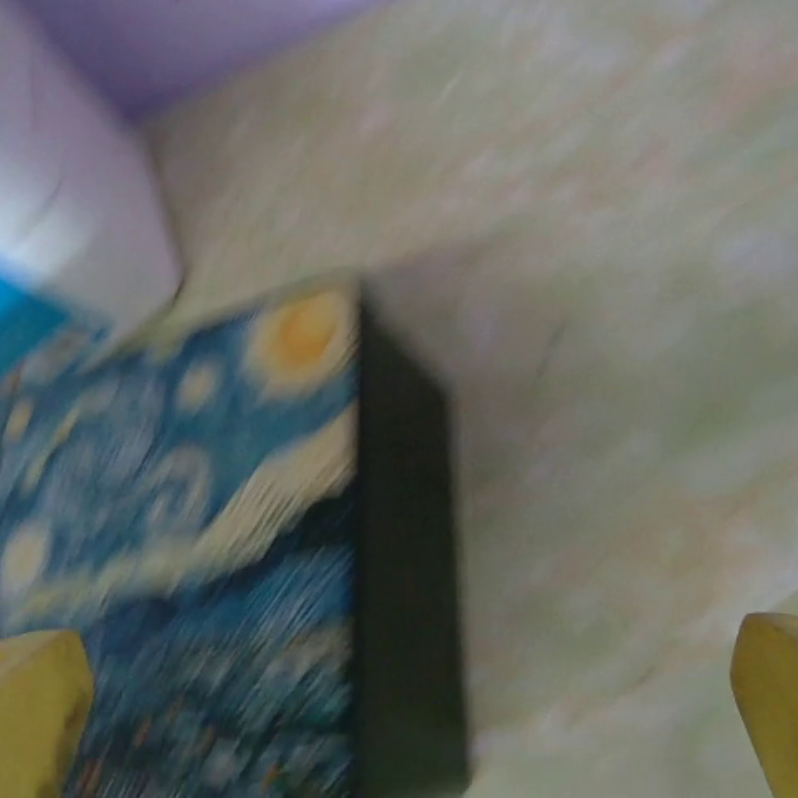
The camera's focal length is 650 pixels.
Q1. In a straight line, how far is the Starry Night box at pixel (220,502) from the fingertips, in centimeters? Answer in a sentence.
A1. The gap from the gripper tips to the Starry Night box is around 14 cm.

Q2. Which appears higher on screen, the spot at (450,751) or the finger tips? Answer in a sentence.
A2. In the image, the finger tips appear higher than the spot at (450,751).

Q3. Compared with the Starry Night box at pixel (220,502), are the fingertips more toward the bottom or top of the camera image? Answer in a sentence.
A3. The fingertips are nearer the bottom of the camera image than the Starry Night box at pixel (220,502).

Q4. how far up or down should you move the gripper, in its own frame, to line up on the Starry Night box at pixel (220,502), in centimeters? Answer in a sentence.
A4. The up/down offset of the Starry Night box at pixel (220,502) from the tool axis, in gripper coordinates, is 5 cm down.

